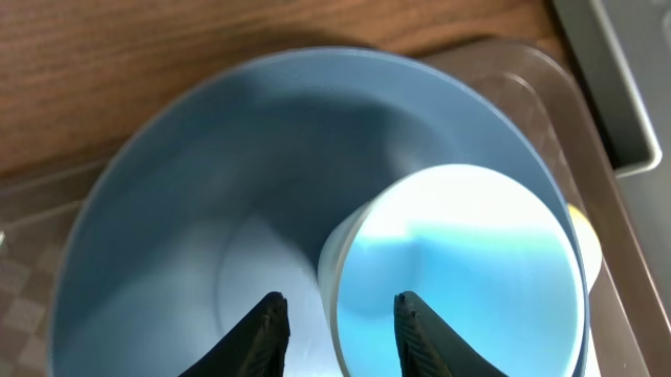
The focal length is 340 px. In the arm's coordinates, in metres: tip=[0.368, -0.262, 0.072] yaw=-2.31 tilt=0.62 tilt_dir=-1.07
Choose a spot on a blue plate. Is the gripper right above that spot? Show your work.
Blue plate: at (229, 187)
Where the gripper would land: (301, 276)
Offset right in the picture: about -0.036 m
Offset up in the picture: about 0.042 m
Picture right, in the arm's axes = (cos(yaw), sin(yaw)) = (cos(-2.31), sin(-2.31)) = (-0.674, -0.739)
Picture up, in the arm's axes = (-sin(yaw), cos(yaw)) = (0.739, -0.674)
Move = offset right * picture right + offset up * picture up = -0.036 * (-0.674, -0.739) + 0.042 * (0.739, -0.674) = (0.055, -0.002) m
New position = tip + move = (0.368, -0.262) + (0.055, -0.002) = (0.423, -0.264) m
Distance to move = sqrt(0.055^2 + (-0.002)^2) = 0.055 m
Lined up (within 0.02 m)? 0.055 >= 0.02, so no
